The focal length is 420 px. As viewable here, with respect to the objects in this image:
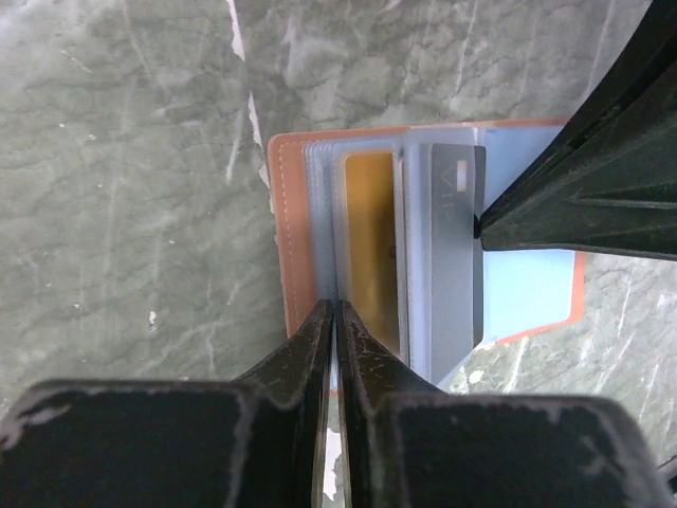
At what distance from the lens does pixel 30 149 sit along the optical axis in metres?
0.119

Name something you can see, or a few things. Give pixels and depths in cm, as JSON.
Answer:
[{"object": "gold card", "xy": [370, 238], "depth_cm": 14.5}, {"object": "tan card holder", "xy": [288, 243], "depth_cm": 15.1}, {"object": "light blue card", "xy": [526, 296], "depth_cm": 19.6}, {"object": "grey credit card", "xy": [457, 249], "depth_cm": 15.6}]

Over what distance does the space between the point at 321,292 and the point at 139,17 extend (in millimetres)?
104

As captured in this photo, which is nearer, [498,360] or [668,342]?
[498,360]

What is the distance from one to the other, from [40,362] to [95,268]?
3.5 centimetres

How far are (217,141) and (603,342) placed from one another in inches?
9.38

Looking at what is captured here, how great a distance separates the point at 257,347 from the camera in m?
0.158

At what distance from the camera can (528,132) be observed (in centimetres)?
17.6

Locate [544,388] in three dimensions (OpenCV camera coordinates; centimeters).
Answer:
(11.5, 7.3, 22.8)

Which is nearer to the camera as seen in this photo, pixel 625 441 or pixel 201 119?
pixel 625 441

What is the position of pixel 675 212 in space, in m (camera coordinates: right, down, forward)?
(0.115, -0.015, 0.140)

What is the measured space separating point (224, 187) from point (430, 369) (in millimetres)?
98

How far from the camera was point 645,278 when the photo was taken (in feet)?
0.801

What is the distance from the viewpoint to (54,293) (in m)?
0.129

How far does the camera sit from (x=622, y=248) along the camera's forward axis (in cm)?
14.9

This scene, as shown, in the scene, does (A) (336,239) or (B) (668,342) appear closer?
(A) (336,239)

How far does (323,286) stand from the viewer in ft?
0.492

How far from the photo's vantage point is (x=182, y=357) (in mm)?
148
